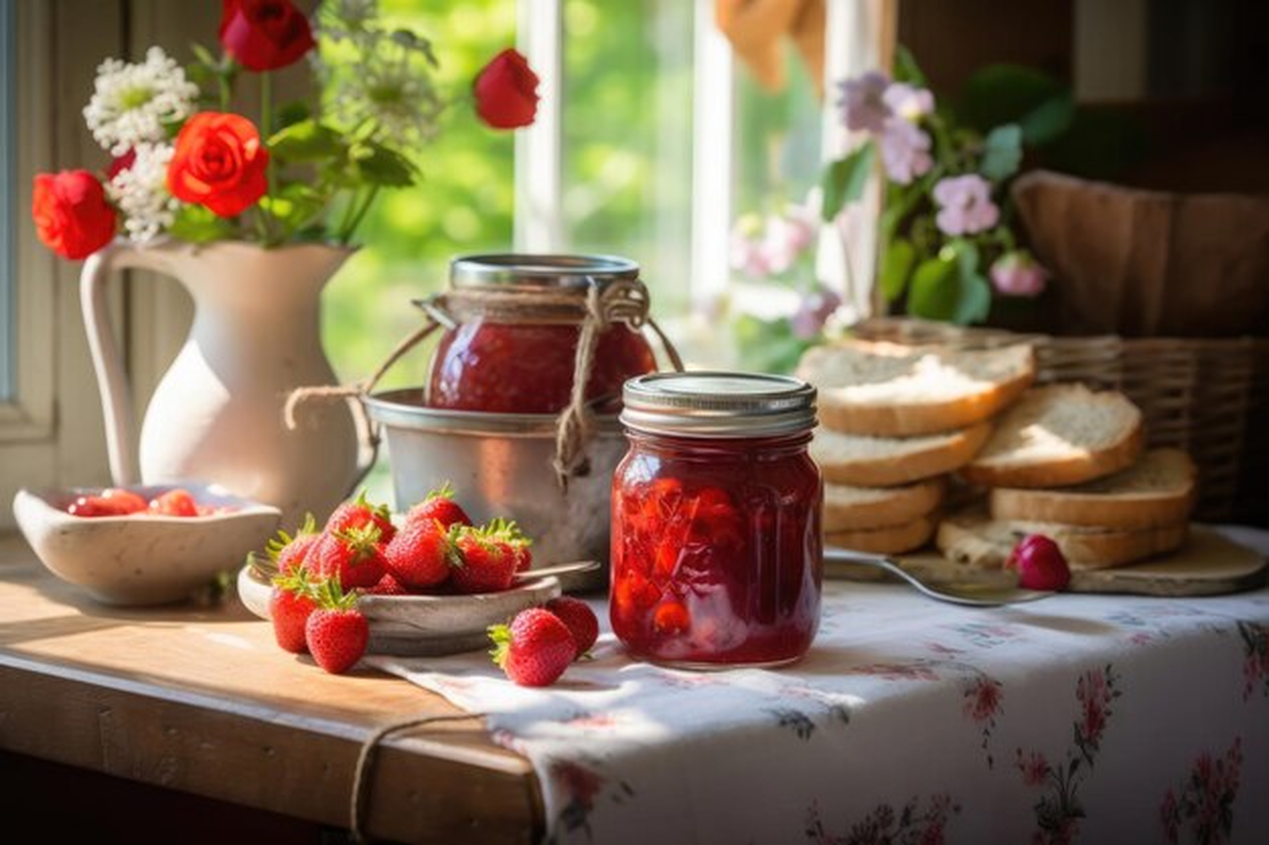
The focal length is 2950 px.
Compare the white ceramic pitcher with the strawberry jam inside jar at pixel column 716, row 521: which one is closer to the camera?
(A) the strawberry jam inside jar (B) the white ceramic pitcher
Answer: A
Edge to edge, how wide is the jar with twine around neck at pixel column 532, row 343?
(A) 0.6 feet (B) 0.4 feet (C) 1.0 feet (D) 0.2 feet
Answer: B
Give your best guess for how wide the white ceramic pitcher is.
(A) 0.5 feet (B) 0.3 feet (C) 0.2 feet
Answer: A
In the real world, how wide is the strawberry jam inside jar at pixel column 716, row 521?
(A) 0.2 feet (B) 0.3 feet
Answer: B
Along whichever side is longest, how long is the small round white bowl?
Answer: 0.4 feet
